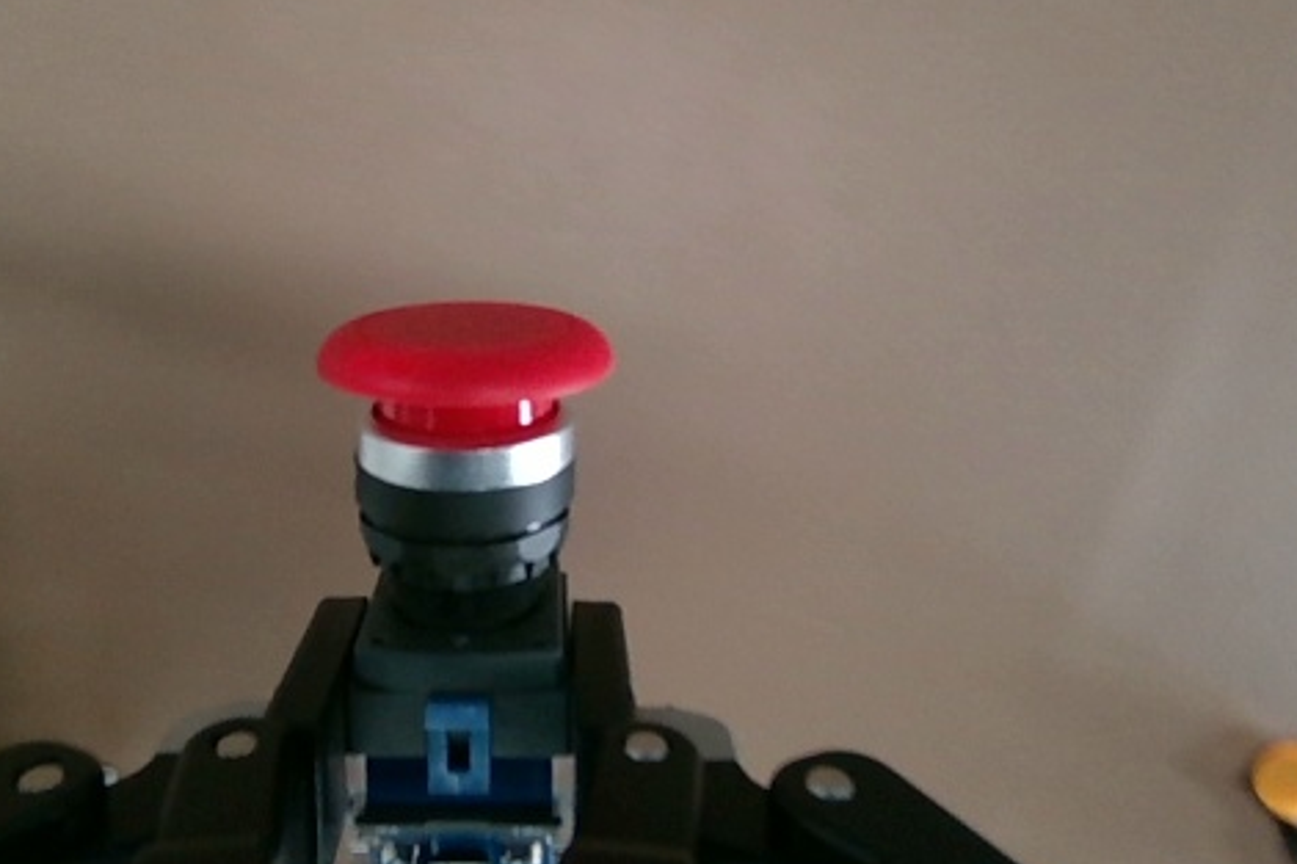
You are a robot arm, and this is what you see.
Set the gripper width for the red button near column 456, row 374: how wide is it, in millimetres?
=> 37 millimetres
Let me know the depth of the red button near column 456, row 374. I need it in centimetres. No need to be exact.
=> 13 centimetres
